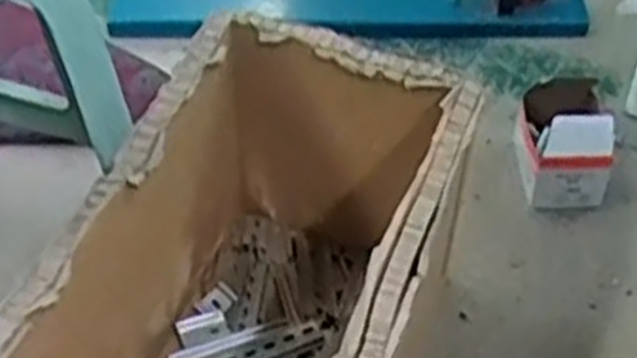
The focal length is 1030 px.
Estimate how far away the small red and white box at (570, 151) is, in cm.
110.1
